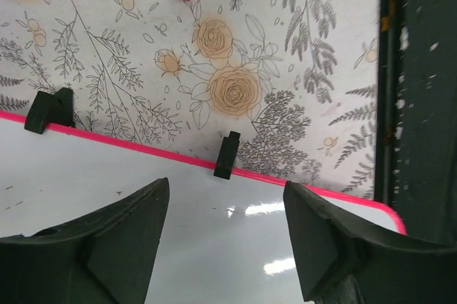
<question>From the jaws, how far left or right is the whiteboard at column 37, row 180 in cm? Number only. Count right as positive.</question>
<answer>-13.7</answer>
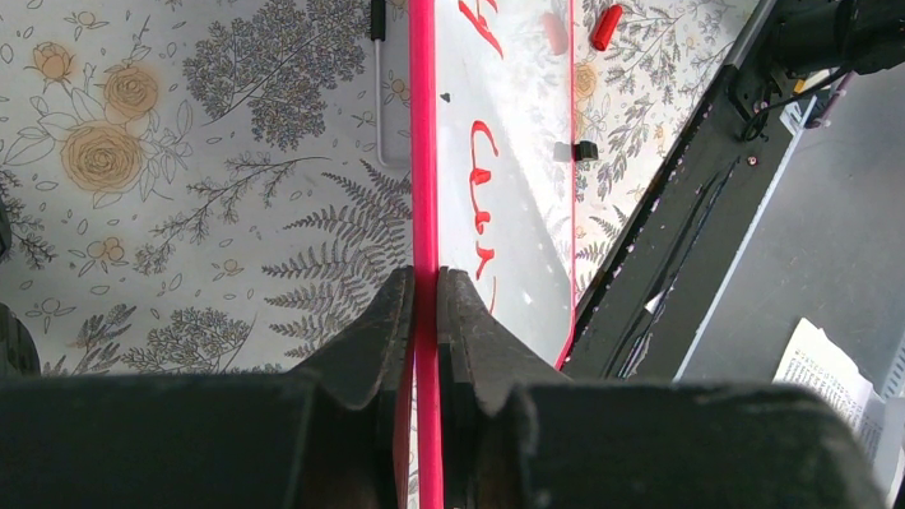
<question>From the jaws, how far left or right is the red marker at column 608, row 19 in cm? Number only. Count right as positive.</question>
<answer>14.3</answer>
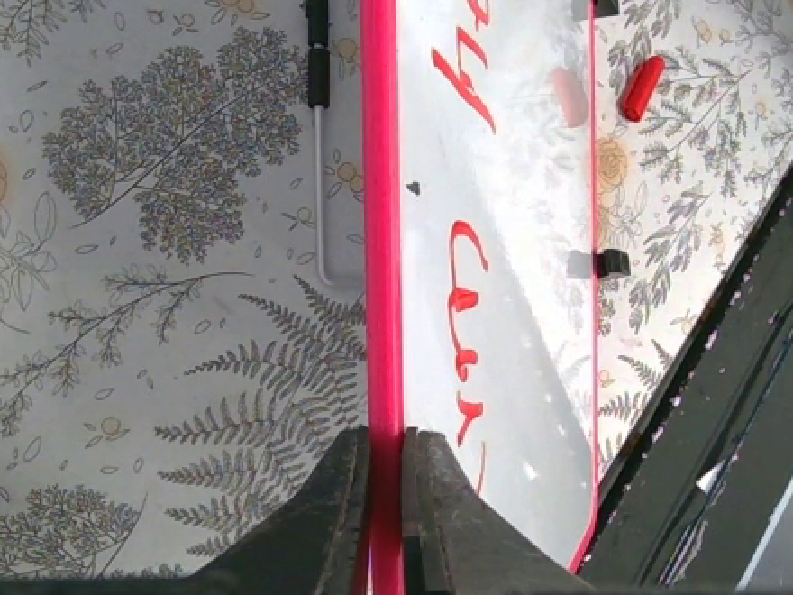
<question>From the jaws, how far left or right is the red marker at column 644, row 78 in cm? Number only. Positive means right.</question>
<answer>14.2</answer>
